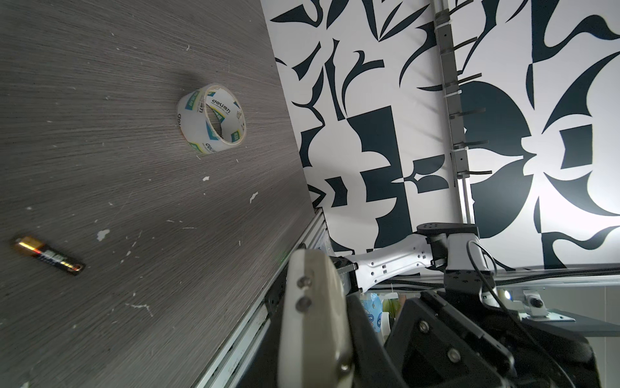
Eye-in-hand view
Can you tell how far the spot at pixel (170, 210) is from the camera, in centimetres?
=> I'd say 26.7 cm.
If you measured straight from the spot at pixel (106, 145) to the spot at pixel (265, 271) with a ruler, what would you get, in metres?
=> Looks like 0.304 m.
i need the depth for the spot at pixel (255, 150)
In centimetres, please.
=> Around 45.8 cm.
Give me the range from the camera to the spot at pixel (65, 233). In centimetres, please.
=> It's 18.0 cm away.
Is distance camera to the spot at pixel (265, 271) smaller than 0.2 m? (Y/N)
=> N
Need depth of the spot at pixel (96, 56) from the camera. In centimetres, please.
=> The spot at pixel (96, 56) sits about 22.0 cm away.
